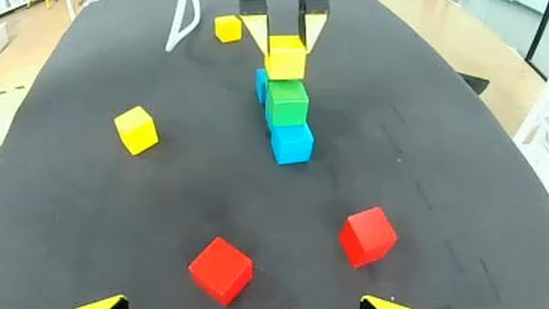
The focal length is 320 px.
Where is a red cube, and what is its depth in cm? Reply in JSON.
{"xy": [221, 269], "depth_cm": 19.8}
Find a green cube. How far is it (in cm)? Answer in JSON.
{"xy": [287, 99], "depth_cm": 25.7}
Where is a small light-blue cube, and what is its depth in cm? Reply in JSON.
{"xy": [291, 141], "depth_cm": 27.0}
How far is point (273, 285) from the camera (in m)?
0.22
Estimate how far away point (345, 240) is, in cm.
23.4
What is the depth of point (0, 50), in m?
2.17
